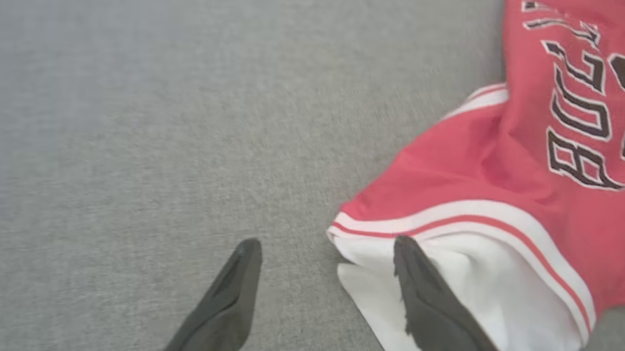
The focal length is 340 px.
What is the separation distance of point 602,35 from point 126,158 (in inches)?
12.76

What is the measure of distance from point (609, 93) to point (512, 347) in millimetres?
181

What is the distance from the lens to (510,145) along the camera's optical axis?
0.504ft

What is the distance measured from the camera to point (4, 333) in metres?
0.129

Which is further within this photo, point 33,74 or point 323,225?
point 33,74

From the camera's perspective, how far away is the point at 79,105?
188 millimetres

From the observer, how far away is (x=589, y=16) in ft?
0.836

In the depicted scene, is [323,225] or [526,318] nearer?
[526,318]

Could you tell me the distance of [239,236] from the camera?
160 mm

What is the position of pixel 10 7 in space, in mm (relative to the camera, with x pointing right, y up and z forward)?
(-194, 108, 230)

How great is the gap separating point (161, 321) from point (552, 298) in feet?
0.537

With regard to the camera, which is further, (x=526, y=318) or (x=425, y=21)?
(x=425, y=21)

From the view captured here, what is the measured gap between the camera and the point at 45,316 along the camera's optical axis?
0.440ft

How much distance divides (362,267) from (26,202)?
156 millimetres

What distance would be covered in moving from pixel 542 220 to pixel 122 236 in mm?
180

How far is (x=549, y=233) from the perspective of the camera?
133mm

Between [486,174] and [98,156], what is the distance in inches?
7.37

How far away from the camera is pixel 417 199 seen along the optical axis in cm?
14.9

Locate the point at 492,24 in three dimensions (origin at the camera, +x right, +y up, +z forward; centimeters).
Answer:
(14.2, 11.9, 27.6)

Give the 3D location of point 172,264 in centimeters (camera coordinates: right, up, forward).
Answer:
(-6.2, -4.0, 15.0)

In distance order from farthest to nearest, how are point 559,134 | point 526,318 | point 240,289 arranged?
point 559,134, point 526,318, point 240,289

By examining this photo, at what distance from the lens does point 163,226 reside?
15.8 cm

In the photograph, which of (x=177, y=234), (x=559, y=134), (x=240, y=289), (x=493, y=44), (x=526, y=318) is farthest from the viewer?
(x=493, y=44)
